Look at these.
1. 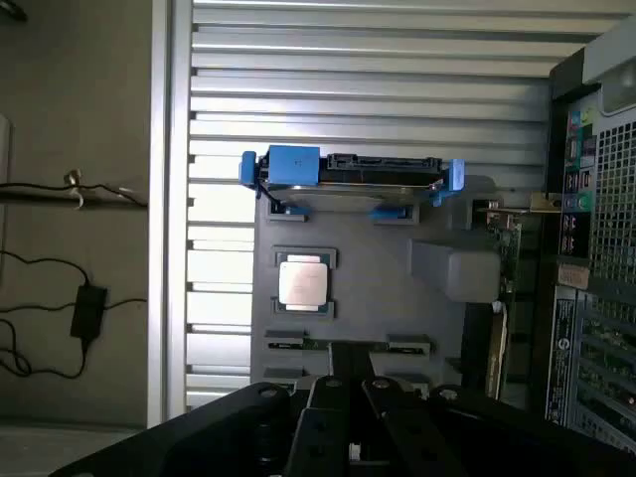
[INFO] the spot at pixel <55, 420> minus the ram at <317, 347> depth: 92.2 cm
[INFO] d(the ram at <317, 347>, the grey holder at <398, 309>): 8.2 cm
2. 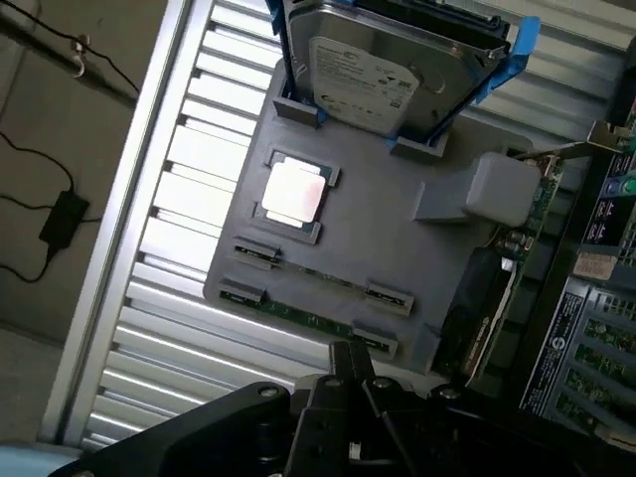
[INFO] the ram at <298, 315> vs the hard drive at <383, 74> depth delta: 10.3 cm
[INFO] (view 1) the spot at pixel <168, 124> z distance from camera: 37.0 cm
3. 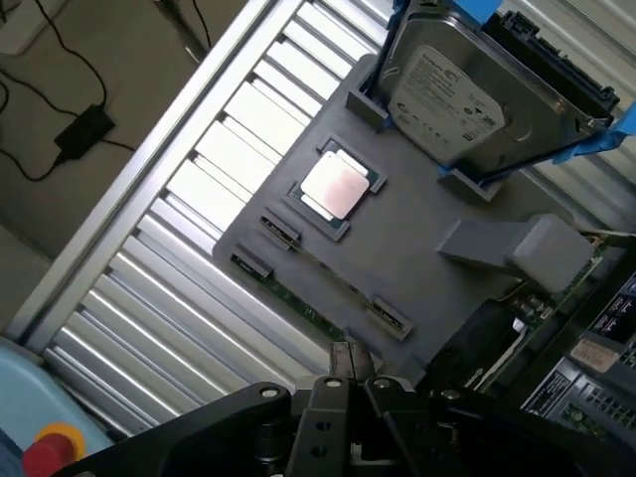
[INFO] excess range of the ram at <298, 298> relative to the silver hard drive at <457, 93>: 10.5 cm
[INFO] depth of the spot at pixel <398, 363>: 31.5 cm
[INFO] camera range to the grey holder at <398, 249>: 31.4 cm
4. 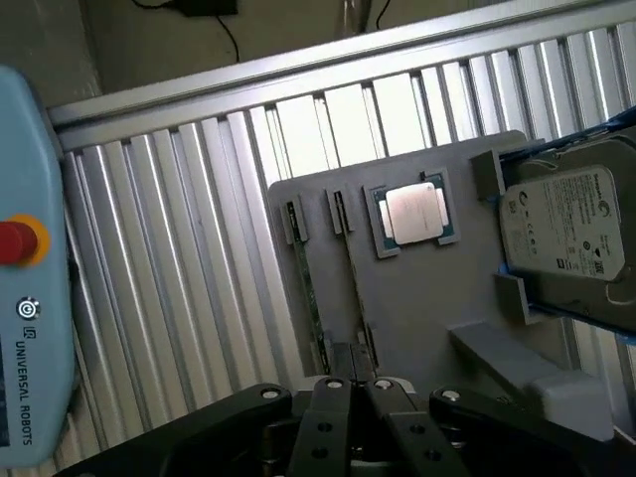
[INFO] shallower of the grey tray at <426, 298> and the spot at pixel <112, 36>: The grey tray at <426, 298>
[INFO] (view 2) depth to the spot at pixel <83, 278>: 120.8 cm
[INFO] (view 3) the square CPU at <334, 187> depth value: 29.9 cm
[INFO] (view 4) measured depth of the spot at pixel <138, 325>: 32.4 cm
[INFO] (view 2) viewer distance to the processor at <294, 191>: 30.2 cm
